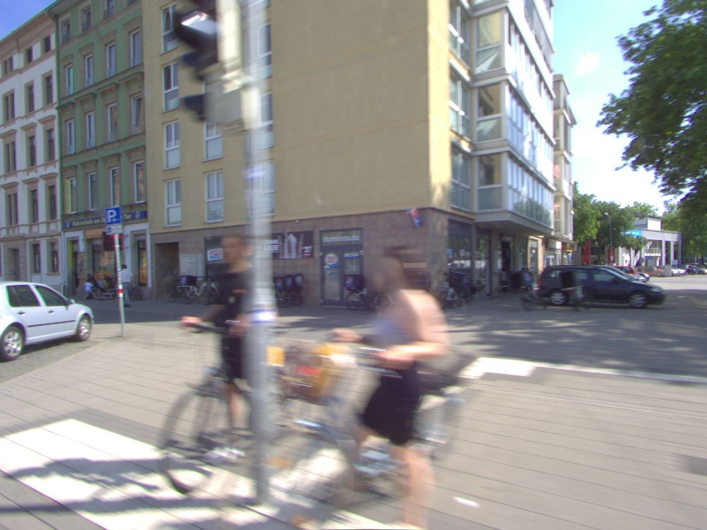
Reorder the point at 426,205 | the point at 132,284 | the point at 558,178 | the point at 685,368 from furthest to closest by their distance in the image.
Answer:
the point at 558,178, the point at 132,284, the point at 426,205, the point at 685,368

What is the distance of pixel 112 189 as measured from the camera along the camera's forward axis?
24.9 meters

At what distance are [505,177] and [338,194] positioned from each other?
6.77m

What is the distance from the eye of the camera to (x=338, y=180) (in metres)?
16.0

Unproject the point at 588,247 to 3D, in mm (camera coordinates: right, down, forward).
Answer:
(34147, -2367, 62049)

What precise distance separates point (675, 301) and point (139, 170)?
26.8 meters

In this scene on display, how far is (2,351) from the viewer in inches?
312

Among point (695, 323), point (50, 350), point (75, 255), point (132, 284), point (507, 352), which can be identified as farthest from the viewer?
point (75, 255)

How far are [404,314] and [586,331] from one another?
862 centimetres

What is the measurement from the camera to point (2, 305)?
8012 millimetres

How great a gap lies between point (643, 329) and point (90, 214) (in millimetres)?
27761

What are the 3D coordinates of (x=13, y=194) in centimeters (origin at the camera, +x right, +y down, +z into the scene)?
(-2410, -478, 3150)

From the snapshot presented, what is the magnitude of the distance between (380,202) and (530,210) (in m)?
9.28

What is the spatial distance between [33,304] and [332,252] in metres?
9.55

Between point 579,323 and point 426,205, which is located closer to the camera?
point 579,323

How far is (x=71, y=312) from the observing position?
10029mm

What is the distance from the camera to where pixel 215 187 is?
19774mm

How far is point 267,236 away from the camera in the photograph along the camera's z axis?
2.83 m

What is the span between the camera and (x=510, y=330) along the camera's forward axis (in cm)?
981

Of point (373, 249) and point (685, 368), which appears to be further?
point (373, 249)

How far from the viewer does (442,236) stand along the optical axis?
1498cm

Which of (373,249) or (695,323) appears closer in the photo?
(695,323)

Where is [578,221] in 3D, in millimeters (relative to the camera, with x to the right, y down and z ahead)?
(26022, -4826, 49514)
